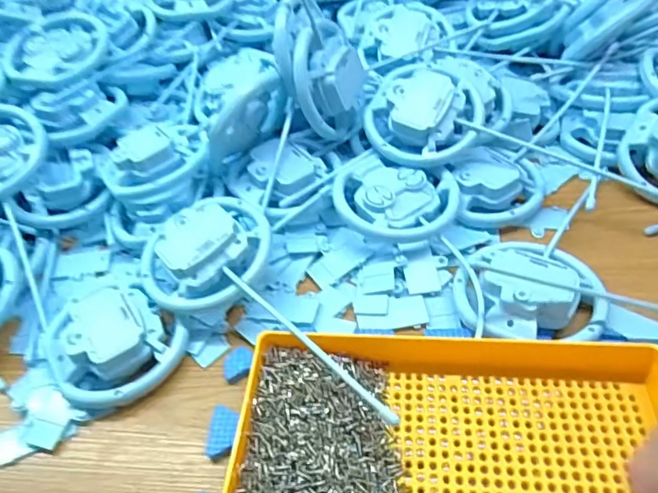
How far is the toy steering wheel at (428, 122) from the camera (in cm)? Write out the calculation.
Edge pixels: (362, 116), (484, 116)
Actual size ≈ 10.9 cm
Size in pixels = 484 − 362 = 122 px
Focal length ≈ 510 px
Distance from the camera = focal length × actual size ÷ size in pixels = 510 × 10.9 ÷ 122 = 45.6 cm
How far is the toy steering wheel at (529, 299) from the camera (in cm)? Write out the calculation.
Edge pixels: (452, 296), (608, 303)
Actual size ≈ 11.3 cm
Size in pixels = √((608 − 452)² + (303 − 296)²) = 156 px
Distance from the camera = focal length × actual size ÷ size in pixels = 510 × 11.3 ÷ 156 = 36.9 cm
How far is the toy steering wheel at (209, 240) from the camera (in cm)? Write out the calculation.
Edge pixels: (142, 253), (268, 253)
Actual size ≈ 9.6 cm
Size in pixels = 268 − 142 = 126 px
Distance from the camera = focal length × actual size ÷ size in pixels = 510 × 9.6 ÷ 126 = 38.9 cm
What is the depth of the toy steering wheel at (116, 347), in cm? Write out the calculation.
Edge pixels: (41, 342), (188, 342)
Actual size ≈ 10.7 cm
Size in pixels = 188 − 41 = 147 px
Distance from the camera = focal length × actual size ÷ size in pixels = 510 × 10.7 ÷ 147 = 37.1 cm
